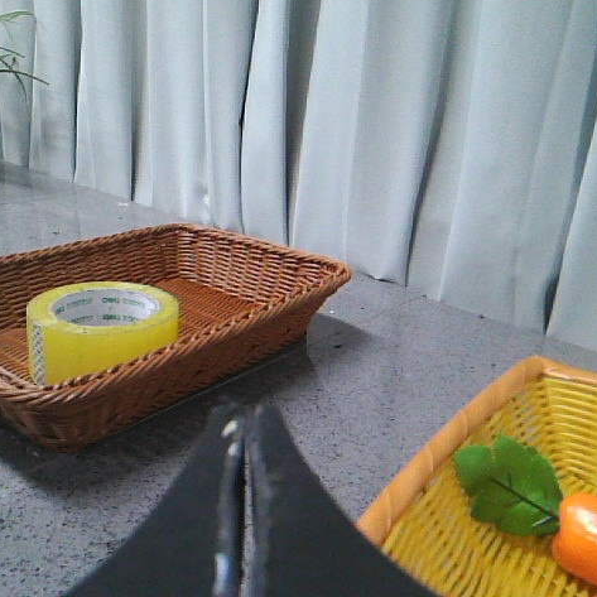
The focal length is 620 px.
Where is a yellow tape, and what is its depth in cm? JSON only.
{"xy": [110, 316], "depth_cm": 49.6}
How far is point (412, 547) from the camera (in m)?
0.27
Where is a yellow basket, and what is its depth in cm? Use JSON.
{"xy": [579, 417], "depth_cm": 39.0}
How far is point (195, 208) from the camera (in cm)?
96.5
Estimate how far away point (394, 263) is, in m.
0.73
